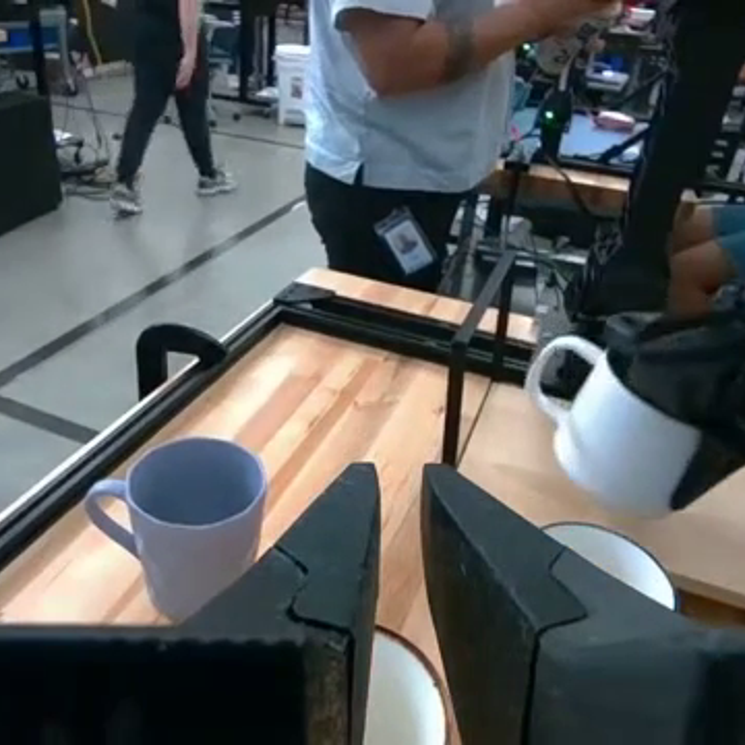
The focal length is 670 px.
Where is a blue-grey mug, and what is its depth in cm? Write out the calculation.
Location: (191, 489)
Endpoints: (135, 555), (261, 461)
Apparent size = √((261 - 135)² + (555 - 461)²) = 157 px
True size ≈ 9.9 cm
Depth = focal length × true size / apparent size = 670 × 9.9 / 157 = 42.2 cm
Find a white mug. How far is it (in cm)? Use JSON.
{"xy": [623, 448], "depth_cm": 40.5}
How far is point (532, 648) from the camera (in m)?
0.061
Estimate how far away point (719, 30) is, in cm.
51.4
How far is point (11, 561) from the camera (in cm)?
48.4
